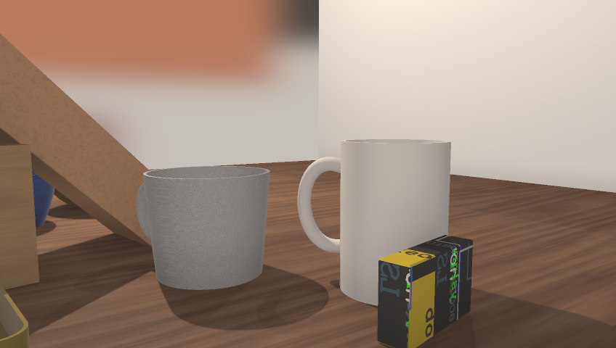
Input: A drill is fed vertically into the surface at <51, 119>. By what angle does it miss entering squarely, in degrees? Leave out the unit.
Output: 90
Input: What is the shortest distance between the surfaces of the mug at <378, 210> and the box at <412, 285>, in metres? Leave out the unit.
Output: 0.004
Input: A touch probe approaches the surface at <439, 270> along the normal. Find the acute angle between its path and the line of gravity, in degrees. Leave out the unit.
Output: 90
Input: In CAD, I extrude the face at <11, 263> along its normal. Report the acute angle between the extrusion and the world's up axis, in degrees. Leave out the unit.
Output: 90
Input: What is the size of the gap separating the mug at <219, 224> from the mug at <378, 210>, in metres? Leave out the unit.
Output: 0.022
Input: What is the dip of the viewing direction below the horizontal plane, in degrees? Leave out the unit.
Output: 6
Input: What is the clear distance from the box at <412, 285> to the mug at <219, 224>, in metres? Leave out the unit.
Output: 0.113
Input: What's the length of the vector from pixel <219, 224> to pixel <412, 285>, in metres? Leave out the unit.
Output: 0.136
